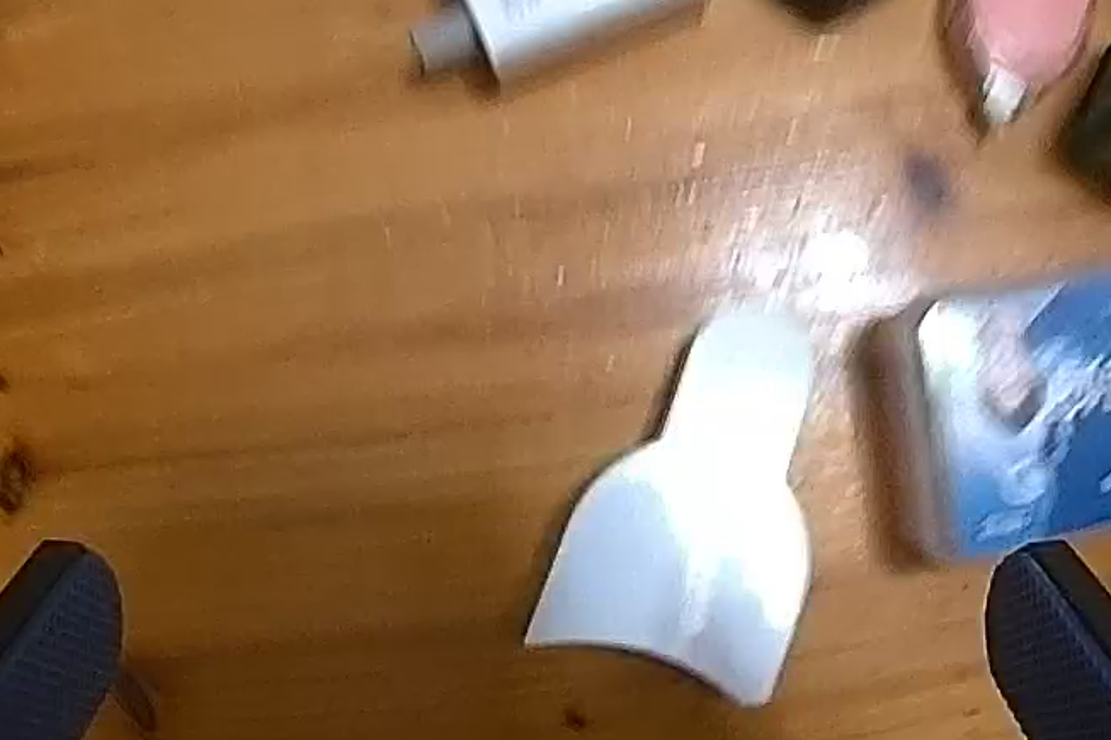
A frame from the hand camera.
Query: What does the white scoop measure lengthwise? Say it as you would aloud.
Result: Eight centimetres.
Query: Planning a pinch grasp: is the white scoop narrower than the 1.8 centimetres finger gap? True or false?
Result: False.
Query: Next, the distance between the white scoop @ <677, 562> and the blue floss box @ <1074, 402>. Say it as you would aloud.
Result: Nine centimetres.
